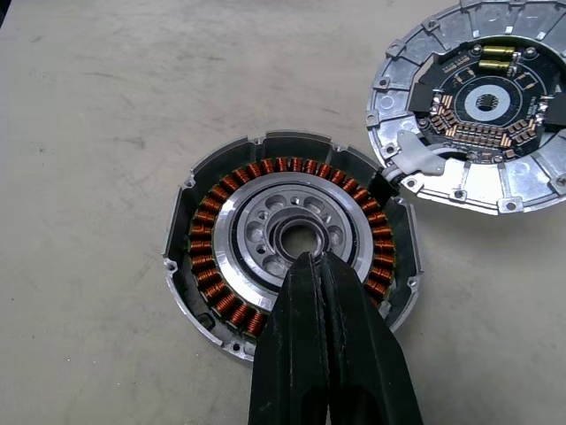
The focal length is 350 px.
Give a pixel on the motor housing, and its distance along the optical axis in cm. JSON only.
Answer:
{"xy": [204, 232], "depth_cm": 10.9}

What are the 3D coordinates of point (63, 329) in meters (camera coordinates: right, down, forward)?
(-0.063, 0.035, 0.103)

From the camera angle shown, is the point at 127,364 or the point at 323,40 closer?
the point at 127,364

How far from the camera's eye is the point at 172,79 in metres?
0.162

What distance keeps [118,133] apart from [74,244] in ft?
0.167

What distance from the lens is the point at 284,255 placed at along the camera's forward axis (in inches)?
4.23

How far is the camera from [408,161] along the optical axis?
0.112 metres

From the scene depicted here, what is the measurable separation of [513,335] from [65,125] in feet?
0.596

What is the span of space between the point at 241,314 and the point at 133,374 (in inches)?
1.38

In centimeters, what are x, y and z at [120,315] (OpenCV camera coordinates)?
(-4.8, 3.2, 10.7)

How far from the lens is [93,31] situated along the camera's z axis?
17.5 centimetres

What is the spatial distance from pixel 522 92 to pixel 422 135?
3.2cm

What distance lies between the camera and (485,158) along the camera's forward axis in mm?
107

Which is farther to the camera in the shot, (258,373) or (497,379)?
(497,379)

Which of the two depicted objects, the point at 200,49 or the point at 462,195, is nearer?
the point at 462,195

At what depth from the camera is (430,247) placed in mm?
127

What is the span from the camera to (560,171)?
96 millimetres

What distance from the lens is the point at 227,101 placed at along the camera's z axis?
158 mm
